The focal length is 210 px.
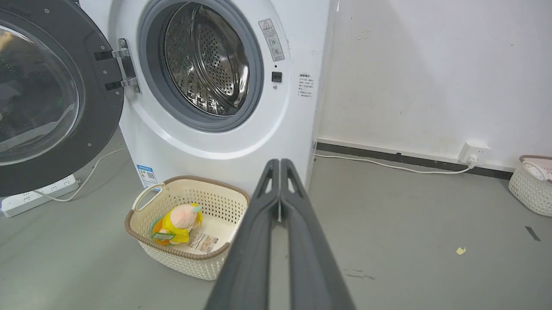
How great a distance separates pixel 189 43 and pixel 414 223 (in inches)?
38.09

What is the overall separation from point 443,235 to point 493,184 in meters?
0.480

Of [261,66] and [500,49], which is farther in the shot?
[500,49]

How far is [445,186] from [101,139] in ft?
4.125

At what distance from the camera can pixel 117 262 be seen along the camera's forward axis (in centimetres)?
58.5

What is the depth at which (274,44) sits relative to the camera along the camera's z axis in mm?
434

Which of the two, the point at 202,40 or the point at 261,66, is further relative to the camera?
the point at 202,40

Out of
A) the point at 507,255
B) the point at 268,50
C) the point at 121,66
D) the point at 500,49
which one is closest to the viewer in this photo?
the point at 268,50

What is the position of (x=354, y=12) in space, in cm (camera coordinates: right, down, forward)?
(30.0, -53.0, 78.3)

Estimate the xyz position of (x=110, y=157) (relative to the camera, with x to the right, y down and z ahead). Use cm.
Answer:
(-82.9, 2.2, 104.6)

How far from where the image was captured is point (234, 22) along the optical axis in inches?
16.92

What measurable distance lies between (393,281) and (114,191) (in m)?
1.025

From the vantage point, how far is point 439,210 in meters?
0.776

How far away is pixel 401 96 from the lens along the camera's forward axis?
2.894 feet

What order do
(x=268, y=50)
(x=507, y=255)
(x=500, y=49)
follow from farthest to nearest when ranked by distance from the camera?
(x=500, y=49)
(x=507, y=255)
(x=268, y=50)

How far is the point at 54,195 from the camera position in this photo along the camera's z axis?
0.791 meters

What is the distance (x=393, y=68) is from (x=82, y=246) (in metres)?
1.260

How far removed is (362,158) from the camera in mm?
1056

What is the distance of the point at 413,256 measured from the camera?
0.624 meters

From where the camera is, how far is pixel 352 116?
98.6 centimetres

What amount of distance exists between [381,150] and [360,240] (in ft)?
1.691

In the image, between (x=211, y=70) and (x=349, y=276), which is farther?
(x=211, y=70)

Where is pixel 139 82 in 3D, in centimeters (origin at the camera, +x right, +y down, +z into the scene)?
(-37.4, -19.7, 57.7)
